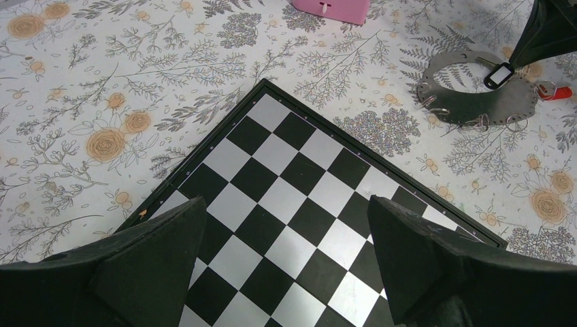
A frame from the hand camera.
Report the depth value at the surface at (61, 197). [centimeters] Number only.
29.2
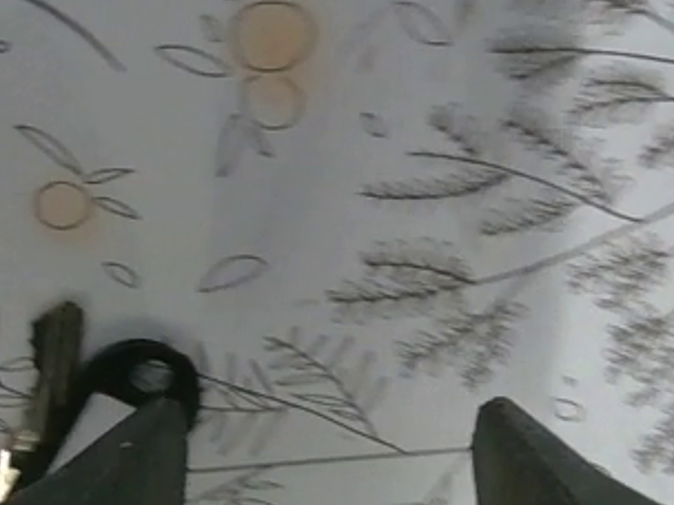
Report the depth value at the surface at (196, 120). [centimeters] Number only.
15.3
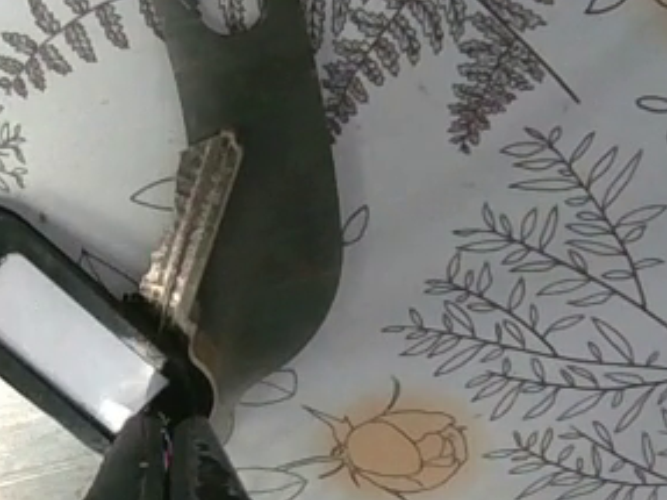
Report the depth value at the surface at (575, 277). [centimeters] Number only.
15.4
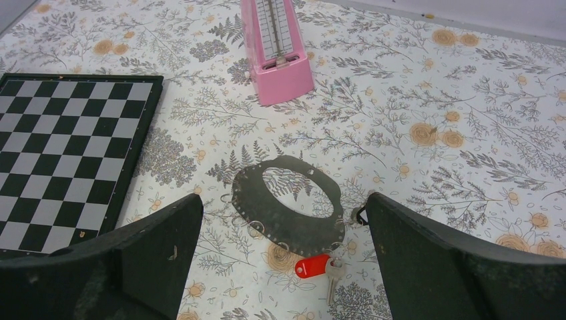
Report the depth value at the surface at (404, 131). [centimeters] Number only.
42.7
